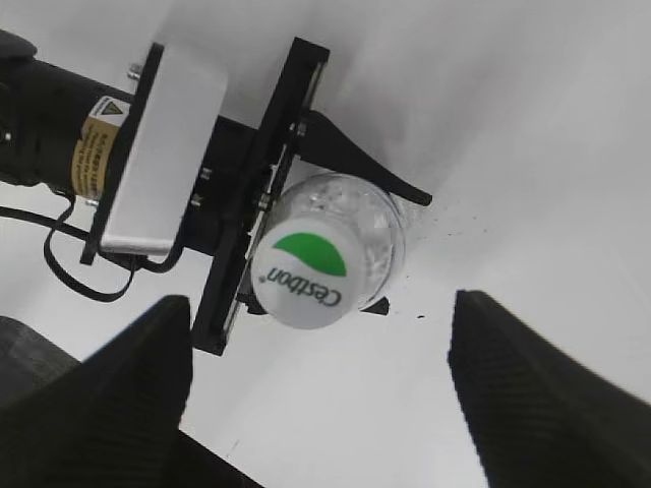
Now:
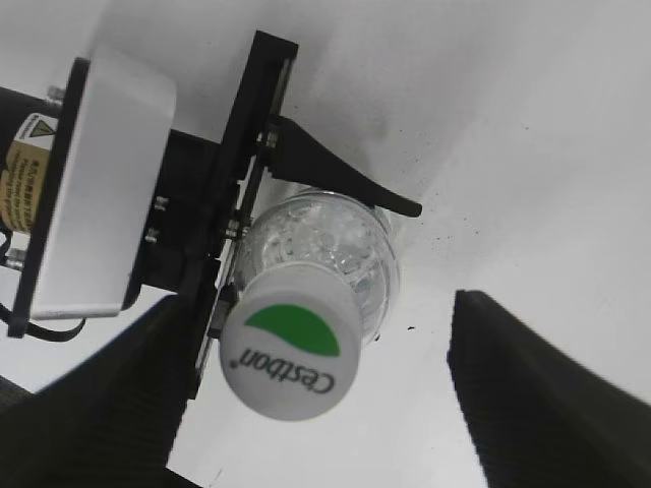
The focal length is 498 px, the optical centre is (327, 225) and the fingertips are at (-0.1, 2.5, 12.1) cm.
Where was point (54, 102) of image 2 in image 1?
[134, 75]
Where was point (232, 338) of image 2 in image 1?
[262, 259]
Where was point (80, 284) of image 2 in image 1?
[143, 219]
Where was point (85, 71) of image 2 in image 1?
[161, 51]
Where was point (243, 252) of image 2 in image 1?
[273, 217]
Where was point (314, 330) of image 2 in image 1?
[328, 254]
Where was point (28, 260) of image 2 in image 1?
[104, 197]
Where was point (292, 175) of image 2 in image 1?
[317, 160]
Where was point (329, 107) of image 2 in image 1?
[354, 110]
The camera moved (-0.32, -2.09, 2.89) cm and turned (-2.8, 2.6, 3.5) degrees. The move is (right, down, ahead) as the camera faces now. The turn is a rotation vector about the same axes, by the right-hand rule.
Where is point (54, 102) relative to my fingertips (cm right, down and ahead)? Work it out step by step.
Same point in image 1: (134, 75)
Lens distortion: small
With the camera's turn undone = (134, 75) rotated by (2.8, -2.6, -3.5) degrees = (94, 58)
Shift in y = 58 - 102 = -44 px
Pixels from centre = 58 - 225 = -167 px
Depth = (focal length × move down - pixels from centre × move ahead) / shift = (498 × (-2.09) - (-167) × 2.89) / (-44) = (-1040.82 - (-482.63)) / (-44) = -558.19 / (-44) = 12.7 cm
Right of the camera = (x - centre x) × depth / focal length = (54 - 327) × 12.7 / 498 = -7.0 cm
Down from the camera = (y - centre y) × depth / focal length = (102 - 225) × 12.7 / 498 = -3.1 cm
From the fingertips = (right, down, depth) - fingertips = (-7.0, -3.1, 12.7) - (-0.1, 2.5, 12.1) = (-6.9, -5.6, 0.6) cm
If I closed now, would that point be between the fingertips? no
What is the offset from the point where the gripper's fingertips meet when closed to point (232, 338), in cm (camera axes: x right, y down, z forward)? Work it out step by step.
Same point in image 1: (262, 259)
Lens distortion: small
With the camera's turn undone = (262, 259) rotated by (2.8, -2.6, -3.5) degrees = (241, 239)
Shift in y = 239 - 338 = -99 px
Pixels from centre = 239 - 225 = 14 px
Depth = (focal length × move down - pixels from centre × move ahead) / shift = (498 × (-2.09) - 14 × 2.89) / (-99) = (-1040.82 - 40.46) / (-99) = -1081.28 / (-99) = 10.9 cm
Right of the camera = (x - centre x) × depth / focal length = (232 - 327) × 10.9 / 498 = -2.1 cm
Down from the camera = (y - centre y) × depth / focal length = (338 - 225) × 10.9 / 498 = 2.5 cm
From the fingertips = (right, down, depth) - fingertips = (-2.1, 2.5, 10.9) - (-0.1, 2.5, 12.1) = (-2.0, 0.0, -1.2) cm
If I closed now, would that point be between the fingertips? yes
